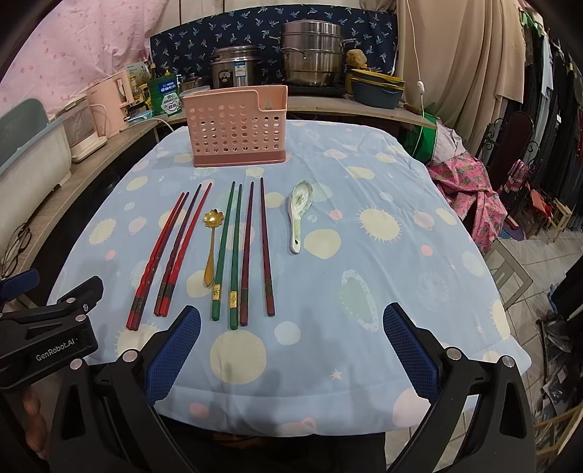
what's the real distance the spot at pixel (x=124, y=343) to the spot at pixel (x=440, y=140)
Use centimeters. Estimated: 119.8 cm.
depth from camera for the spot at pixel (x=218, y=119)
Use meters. Roughly 0.335 m from the viewpoint.
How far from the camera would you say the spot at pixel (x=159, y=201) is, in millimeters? Looks like 331 mm.
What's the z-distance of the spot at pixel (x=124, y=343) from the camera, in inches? Estimated at 6.9 in.
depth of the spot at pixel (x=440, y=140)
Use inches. It's roughly 31.0 in from the lens.
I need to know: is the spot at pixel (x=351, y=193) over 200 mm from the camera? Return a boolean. True
